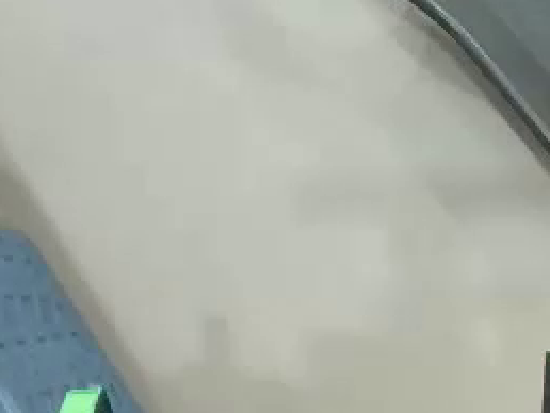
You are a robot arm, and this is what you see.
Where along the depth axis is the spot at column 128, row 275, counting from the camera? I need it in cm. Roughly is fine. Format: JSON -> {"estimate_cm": 26}
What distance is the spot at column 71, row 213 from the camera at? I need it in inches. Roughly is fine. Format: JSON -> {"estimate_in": 11}
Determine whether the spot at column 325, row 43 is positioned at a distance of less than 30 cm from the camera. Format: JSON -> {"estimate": true}
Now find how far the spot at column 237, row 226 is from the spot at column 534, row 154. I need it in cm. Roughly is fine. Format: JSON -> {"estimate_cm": 10}
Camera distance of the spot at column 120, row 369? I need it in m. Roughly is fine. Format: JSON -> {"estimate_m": 0.26}
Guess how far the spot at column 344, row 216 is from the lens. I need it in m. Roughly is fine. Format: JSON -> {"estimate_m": 0.25}
